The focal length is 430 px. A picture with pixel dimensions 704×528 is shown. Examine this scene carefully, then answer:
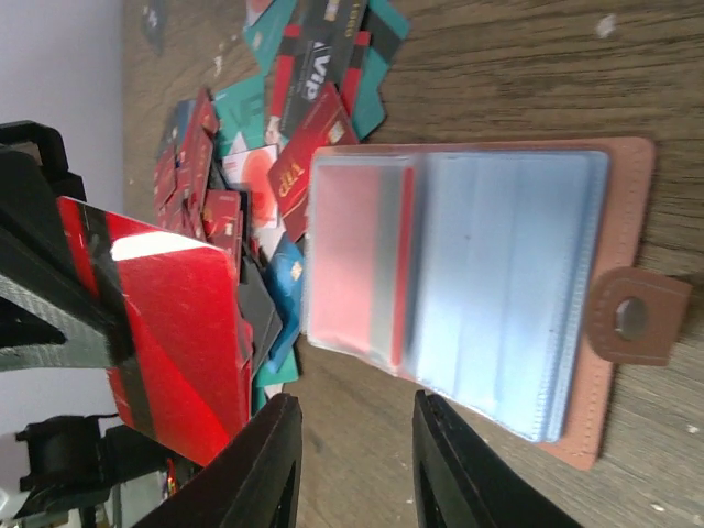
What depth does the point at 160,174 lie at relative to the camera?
47.7 cm

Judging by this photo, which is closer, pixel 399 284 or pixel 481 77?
pixel 481 77

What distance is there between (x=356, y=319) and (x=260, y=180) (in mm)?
145

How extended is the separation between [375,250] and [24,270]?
124 mm

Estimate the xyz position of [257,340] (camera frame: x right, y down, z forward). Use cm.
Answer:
(-6.3, 5.3, 29.6)

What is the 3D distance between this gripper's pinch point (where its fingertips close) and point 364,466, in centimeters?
15.7

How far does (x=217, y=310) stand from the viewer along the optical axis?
10.4cm

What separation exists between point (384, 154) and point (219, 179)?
0.638 ft

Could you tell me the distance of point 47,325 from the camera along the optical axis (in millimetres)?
133

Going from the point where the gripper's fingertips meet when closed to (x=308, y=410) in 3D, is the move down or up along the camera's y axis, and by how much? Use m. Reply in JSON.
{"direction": "down", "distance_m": 0.059}

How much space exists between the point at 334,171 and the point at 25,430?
434mm

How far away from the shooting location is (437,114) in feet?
0.587

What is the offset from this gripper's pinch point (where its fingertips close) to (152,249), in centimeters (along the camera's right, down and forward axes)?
(-5.0, -3.8, 1.0)

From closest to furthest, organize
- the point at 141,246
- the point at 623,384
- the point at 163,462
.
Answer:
the point at 141,246 < the point at 623,384 < the point at 163,462

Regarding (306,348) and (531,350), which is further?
(306,348)

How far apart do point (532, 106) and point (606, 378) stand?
9.2 centimetres

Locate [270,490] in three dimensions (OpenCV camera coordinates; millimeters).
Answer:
(-14, 39, 73)

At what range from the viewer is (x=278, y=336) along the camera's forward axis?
0.284 m

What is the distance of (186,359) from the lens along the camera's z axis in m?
0.116

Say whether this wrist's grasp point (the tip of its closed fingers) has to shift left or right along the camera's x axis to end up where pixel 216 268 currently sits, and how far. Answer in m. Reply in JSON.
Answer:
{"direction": "left", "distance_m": 0.032}

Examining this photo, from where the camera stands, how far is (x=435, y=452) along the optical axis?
0.248 ft

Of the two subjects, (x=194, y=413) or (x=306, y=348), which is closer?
(x=194, y=413)

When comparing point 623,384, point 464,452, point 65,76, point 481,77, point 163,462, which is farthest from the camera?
point 65,76

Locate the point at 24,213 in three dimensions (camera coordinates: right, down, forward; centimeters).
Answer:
(-9.8, -1.5, 12.9)

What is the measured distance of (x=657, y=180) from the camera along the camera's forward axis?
0.395 ft

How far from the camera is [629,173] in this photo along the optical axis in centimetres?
12.3
